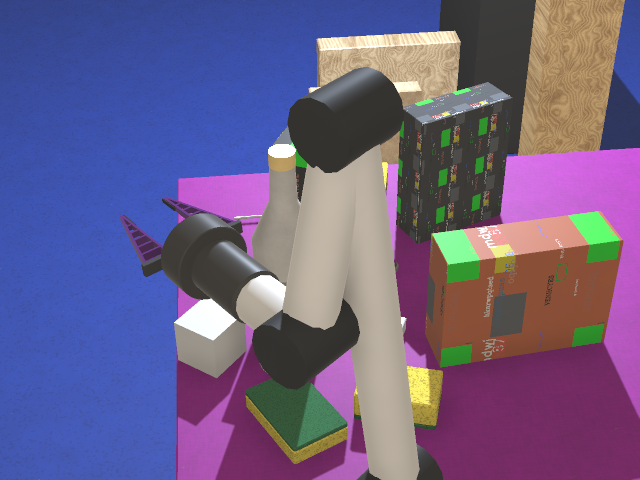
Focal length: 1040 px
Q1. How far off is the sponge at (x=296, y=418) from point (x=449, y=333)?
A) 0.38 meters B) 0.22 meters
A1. B

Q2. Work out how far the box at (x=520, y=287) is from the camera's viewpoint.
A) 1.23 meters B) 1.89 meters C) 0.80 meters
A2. A

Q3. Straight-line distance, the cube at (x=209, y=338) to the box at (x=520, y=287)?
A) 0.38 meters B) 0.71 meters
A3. A

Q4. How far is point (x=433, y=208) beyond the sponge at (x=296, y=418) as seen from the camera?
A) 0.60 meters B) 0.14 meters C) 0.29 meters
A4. C

